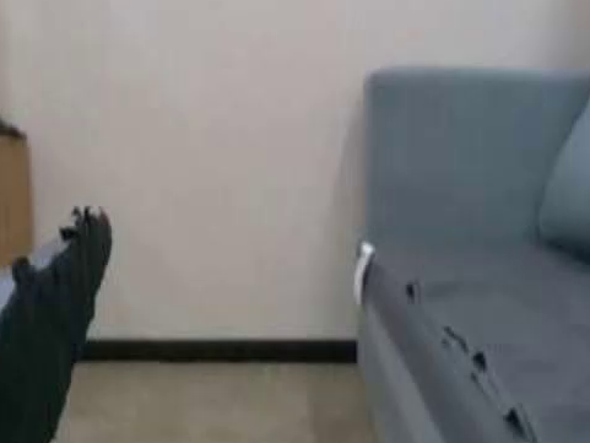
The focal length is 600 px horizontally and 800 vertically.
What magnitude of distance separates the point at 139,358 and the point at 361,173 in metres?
0.68

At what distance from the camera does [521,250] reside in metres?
1.23

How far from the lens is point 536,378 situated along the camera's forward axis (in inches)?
24.33

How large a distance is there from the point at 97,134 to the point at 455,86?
34.44 inches

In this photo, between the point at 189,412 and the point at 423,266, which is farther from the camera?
the point at 189,412

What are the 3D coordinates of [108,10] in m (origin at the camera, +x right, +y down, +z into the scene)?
(-0.454, -0.386, 1.481)

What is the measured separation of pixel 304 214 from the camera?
61.08 inches

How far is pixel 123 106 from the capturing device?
1506mm

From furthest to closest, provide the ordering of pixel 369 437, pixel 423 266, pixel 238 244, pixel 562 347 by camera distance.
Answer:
pixel 238 244
pixel 369 437
pixel 423 266
pixel 562 347

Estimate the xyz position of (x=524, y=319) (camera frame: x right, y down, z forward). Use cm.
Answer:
(31.1, 10.0, 80.1)

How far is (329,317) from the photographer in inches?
62.34

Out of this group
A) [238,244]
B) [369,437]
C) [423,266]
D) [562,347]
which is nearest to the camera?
[562,347]

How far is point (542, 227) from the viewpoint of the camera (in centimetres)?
131.1

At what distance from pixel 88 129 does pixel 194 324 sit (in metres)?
0.45

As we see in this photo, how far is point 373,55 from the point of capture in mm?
1514

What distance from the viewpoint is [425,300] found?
0.87 m

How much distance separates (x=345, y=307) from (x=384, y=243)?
252 mm

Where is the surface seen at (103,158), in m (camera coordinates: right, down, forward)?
(-0.478, -0.117, 1.515)

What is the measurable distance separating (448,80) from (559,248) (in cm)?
37.4

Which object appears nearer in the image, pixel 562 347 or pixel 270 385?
pixel 562 347

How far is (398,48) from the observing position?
1513mm

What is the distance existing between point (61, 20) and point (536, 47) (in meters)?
1.19
